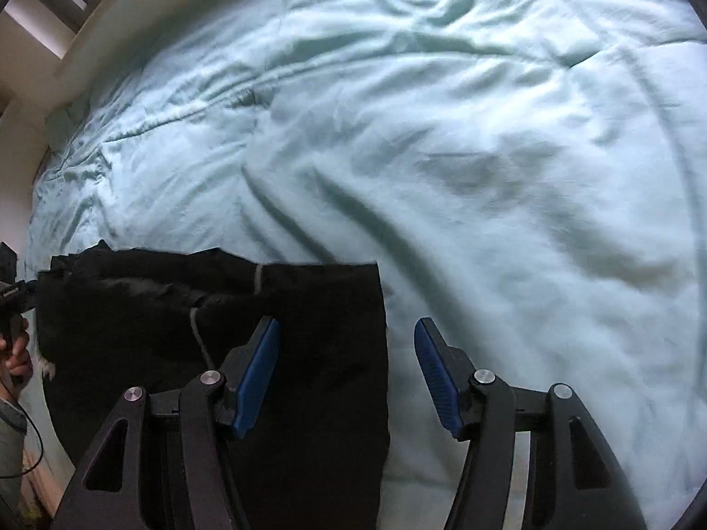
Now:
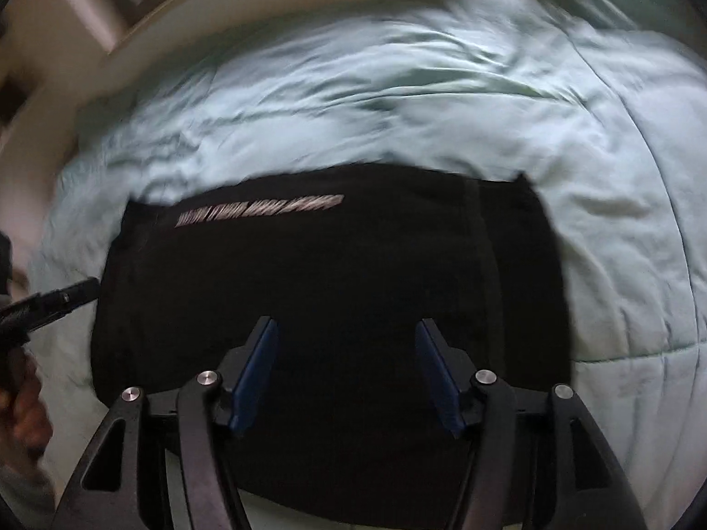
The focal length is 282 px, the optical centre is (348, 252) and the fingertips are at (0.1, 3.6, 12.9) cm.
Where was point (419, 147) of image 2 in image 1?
[274, 155]
